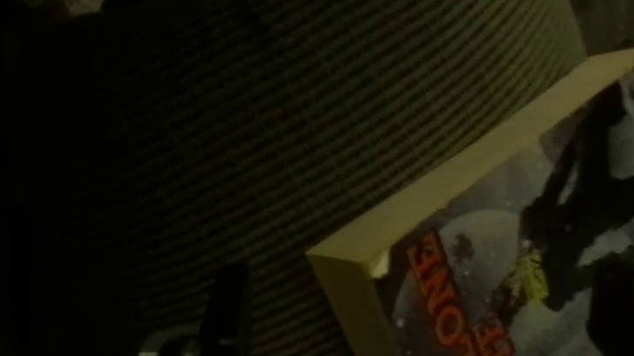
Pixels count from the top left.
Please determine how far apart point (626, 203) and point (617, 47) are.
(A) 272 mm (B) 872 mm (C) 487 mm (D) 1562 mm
C
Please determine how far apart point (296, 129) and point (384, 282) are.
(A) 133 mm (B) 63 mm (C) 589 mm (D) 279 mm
B
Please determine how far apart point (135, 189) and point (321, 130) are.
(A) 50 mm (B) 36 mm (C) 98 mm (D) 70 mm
D
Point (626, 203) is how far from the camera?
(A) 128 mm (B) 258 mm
B
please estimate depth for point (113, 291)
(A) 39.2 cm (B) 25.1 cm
B
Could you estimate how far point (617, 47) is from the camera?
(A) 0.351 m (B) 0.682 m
B
